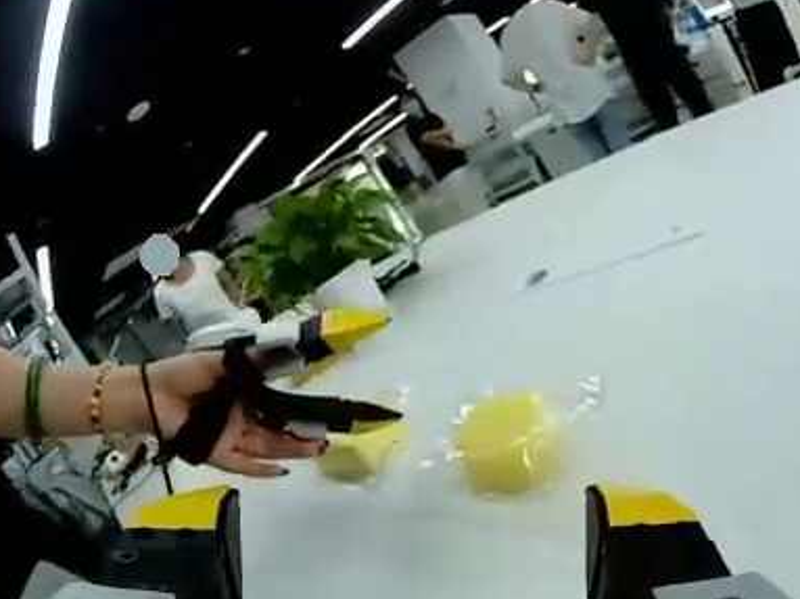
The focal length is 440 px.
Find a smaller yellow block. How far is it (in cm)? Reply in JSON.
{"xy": [356, 458], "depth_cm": 41.8}
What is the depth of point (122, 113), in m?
2.749
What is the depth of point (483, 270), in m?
0.799
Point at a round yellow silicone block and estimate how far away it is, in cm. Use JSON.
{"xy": [508, 433], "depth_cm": 29.5}
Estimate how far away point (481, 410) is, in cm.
34.0
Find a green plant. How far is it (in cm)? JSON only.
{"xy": [318, 232], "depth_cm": 86.3}
